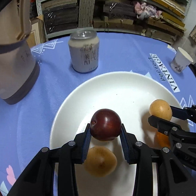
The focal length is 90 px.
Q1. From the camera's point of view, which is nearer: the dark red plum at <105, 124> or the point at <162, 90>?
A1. the dark red plum at <105, 124>

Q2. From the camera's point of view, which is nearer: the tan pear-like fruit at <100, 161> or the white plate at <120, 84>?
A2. the tan pear-like fruit

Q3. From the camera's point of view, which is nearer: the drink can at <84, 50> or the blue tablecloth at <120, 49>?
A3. the drink can

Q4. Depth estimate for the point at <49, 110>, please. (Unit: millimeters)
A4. about 165 millimeters

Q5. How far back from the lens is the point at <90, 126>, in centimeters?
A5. about 10.8 centimeters

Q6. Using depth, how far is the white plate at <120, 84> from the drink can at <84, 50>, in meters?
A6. about 0.096 meters

